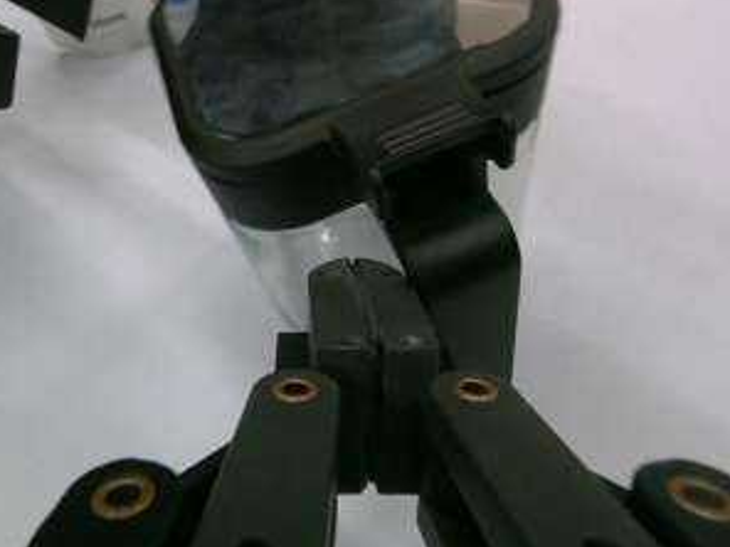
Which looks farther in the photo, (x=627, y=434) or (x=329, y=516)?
(x=627, y=434)

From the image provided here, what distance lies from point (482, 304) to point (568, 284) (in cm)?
8.6

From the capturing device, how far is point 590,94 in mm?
205

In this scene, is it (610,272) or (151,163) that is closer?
(610,272)

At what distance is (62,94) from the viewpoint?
25.9cm

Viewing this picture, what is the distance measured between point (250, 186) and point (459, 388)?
0.061 metres

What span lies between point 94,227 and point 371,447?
0.568 ft

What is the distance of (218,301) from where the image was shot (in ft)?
0.586

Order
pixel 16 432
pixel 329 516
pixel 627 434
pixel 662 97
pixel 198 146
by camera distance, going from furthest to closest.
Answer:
pixel 662 97 → pixel 16 432 → pixel 627 434 → pixel 198 146 → pixel 329 516

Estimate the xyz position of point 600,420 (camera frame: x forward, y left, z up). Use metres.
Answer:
(0.144, -0.060, -0.038)

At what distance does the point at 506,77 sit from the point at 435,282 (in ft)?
0.117

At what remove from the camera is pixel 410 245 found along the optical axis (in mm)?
83

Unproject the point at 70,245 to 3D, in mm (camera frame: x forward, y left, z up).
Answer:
(203, 118, 11)

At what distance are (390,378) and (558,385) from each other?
0.089 m

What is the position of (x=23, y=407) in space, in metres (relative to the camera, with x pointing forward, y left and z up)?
(0.167, 0.114, -0.045)

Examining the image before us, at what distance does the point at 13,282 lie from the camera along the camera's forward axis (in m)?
0.197

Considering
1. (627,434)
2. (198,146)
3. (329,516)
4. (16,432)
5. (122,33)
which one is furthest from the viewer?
(122,33)

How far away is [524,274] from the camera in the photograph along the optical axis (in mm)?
169

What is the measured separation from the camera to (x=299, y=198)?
0.339 ft

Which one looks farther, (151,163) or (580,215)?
(151,163)

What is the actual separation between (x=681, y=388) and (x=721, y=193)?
0.067m

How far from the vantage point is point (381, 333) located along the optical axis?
79 millimetres

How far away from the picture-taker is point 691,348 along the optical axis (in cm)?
15.1
